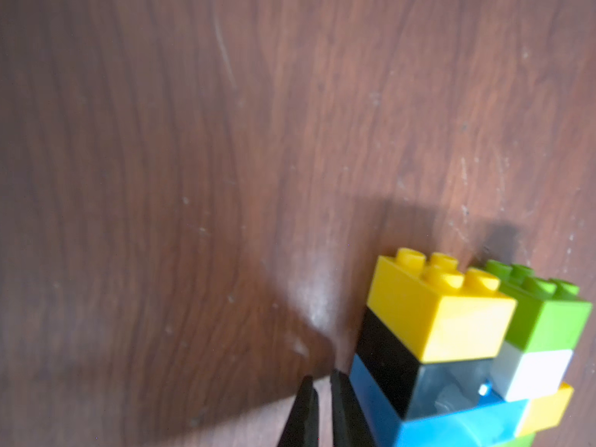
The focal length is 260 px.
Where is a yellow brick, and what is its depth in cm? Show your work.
Location: (446, 311)
Edges: (418, 359), (455, 259)
Size in pixels = sqrt((455 - 418)^2 + (359 - 259)^2) = 107 px
Physical size: about 3.2 cm
Depth = focal length * physical size / size in pixels = 260 * 3.2 / 107 = 7.8 cm
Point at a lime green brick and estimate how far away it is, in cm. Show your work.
Location: (551, 313)
Edges: (516, 347), (541, 279)
Size in pixels = sqrt((541 - 516)^2 + (347 - 279)^2) = 72 px
Physical size: about 2.5 cm
Depth = focal length * physical size / size in pixels = 260 * 2.5 / 72 = 9.0 cm
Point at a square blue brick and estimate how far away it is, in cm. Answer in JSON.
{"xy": [441, 436], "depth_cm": 8.5}
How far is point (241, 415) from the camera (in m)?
0.09
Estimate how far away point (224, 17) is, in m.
0.06
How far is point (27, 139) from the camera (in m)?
0.06
